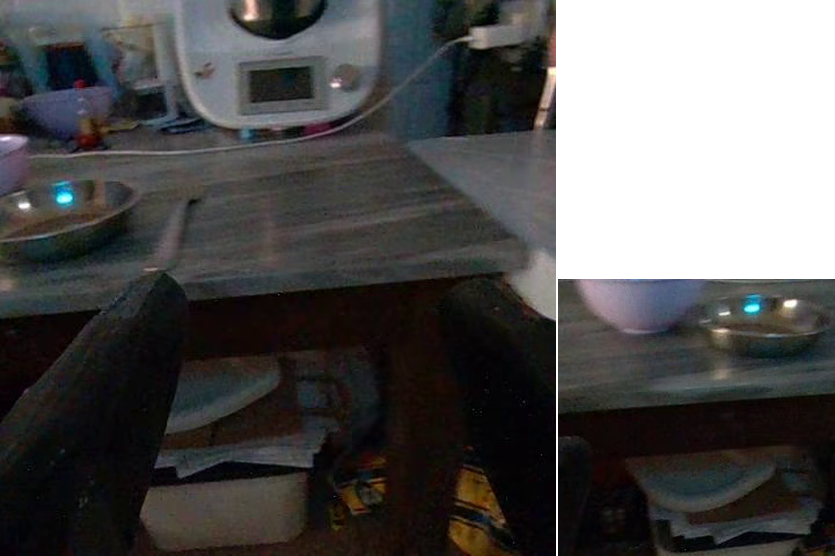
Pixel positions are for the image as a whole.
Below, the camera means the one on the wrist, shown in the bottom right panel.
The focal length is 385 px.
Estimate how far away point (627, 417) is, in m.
0.32
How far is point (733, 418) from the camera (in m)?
0.33
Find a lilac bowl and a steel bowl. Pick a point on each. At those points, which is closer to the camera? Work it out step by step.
Lilac bowl: at (639, 290), depth ≈ 36.3 cm
Steel bowl: at (764, 323), depth ≈ 40.5 cm
Depths: 36.3 < 40.5
Answer: lilac bowl
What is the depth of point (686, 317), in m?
0.43
